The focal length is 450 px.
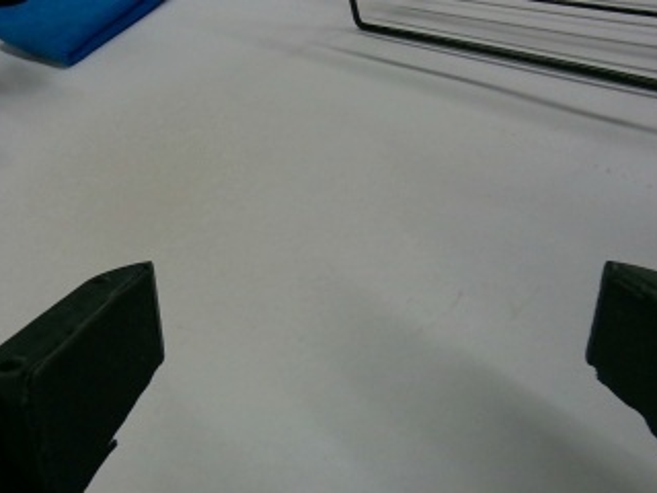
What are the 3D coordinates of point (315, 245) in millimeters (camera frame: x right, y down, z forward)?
(-5, 0, 185)

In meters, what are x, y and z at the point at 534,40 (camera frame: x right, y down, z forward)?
(0.110, -0.110, 0.236)

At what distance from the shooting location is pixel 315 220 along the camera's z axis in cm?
19.4

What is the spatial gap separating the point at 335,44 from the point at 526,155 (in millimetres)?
156

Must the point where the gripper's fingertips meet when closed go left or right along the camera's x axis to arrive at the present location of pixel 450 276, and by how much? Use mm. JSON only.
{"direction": "right", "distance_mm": 34}

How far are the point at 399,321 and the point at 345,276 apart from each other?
29 millimetres

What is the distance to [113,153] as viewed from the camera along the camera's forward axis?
27.1 centimetres

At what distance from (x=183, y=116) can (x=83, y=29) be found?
0.618 feet

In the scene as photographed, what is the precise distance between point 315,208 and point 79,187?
150 millimetres

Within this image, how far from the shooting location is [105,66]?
35.5 centimetres

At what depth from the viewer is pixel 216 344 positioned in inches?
6.59

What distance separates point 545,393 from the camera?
0.128 metres

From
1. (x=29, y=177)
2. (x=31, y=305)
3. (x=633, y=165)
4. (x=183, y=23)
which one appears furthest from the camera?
(x=183, y=23)

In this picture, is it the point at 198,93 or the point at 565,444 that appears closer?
the point at 565,444

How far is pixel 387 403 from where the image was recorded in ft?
0.452

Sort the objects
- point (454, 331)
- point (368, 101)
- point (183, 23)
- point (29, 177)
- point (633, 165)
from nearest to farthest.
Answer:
point (454, 331) → point (633, 165) → point (368, 101) → point (29, 177) → point (183, 23)

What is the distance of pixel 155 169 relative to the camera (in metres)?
0.249

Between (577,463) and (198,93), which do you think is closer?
(577,463)

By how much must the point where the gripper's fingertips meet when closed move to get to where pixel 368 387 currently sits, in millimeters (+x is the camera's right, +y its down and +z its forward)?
(3, 39, 30)

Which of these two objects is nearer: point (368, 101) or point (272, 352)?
point (272, 352)

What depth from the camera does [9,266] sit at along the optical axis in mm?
228

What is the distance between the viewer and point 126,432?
0.503 feet

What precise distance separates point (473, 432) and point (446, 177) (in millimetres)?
105

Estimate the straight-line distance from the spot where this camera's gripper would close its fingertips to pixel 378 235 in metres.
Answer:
0.069

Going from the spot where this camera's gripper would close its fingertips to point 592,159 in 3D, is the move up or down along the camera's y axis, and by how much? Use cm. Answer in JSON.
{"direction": "up", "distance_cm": 4.1}

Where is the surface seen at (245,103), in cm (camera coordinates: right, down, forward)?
(-5.0, -8.6, 26.9)

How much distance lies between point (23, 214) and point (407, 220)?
0.219 m
